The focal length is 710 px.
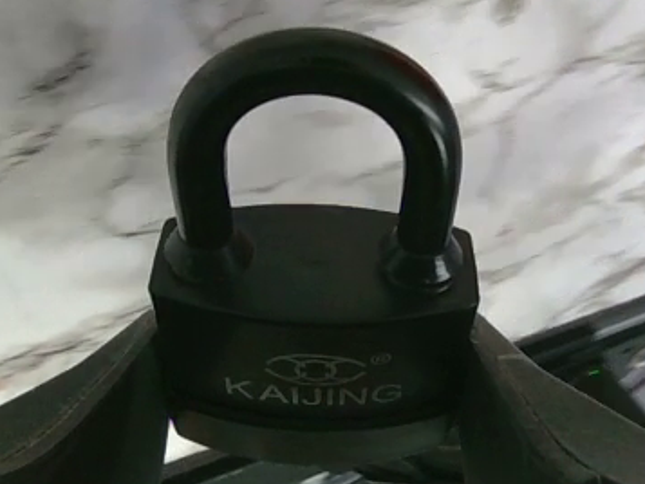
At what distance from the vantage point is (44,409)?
3.65 inches

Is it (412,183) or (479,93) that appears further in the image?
(479,93)

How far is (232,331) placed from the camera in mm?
115

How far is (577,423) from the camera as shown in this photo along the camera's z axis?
8.4cm

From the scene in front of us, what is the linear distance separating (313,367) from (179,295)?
25 mm

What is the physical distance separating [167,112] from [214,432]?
3.63 inches

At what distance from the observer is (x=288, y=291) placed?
11.6 cm

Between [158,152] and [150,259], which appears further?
[150,259]

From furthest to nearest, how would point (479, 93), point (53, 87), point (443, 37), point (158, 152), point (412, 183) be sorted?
1. point (479, 93)
2. point (443, 37)
3. point (158, 152)
4. point (53, 87)
5. point (412, 183)

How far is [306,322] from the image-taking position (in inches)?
4.42

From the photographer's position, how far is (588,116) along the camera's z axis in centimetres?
29.2

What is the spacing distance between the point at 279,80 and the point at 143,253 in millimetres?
138

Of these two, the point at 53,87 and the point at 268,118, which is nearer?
the point at 53,87

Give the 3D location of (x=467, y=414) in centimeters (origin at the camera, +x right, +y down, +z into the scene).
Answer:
(2.5, 3.0, 12.1)

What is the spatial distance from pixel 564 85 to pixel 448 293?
181mm

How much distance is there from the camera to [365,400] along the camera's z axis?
0.403 ft

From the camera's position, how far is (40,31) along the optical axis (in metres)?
0.15

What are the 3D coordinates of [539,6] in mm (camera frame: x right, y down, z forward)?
(71, -78, 229)

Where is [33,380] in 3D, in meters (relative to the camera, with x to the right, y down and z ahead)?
(-0.095, 0.045, 0.236)

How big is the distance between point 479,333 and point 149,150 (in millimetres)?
109

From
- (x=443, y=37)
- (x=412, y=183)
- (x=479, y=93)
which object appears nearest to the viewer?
(x=412, y=183)

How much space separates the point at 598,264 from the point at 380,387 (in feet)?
1.09

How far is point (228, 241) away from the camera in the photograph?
0.12m
